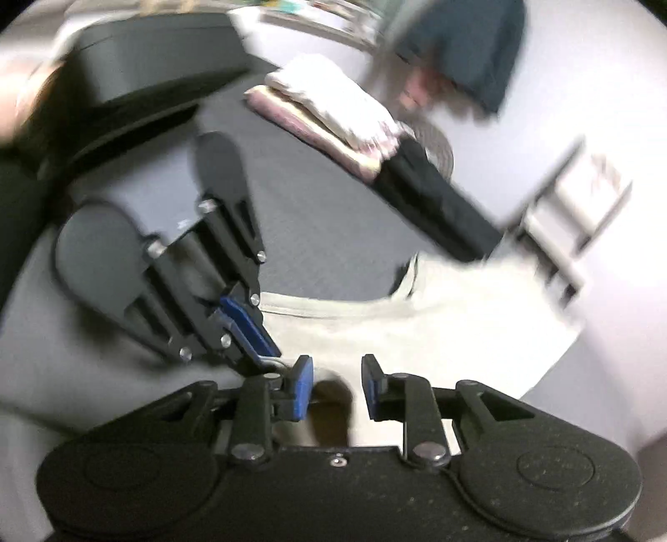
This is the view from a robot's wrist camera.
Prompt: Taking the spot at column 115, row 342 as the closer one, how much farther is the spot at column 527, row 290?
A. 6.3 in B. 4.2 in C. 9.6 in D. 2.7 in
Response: C. 9.6 in

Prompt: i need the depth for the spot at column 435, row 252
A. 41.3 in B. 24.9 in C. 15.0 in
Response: C. 15.0 in

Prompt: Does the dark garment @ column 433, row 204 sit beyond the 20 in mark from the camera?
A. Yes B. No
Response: B. No

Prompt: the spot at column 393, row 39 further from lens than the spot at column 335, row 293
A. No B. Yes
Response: B. Yes

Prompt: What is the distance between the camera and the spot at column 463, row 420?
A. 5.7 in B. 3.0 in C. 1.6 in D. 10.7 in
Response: B. 3.0 in

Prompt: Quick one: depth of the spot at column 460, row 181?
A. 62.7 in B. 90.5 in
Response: A. 62.7 in

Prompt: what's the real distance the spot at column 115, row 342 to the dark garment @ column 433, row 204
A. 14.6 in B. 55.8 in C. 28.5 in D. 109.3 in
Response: A. 14.6 in

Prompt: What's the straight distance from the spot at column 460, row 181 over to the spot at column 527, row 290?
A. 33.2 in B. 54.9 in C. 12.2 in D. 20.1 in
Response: B. 54.9 in

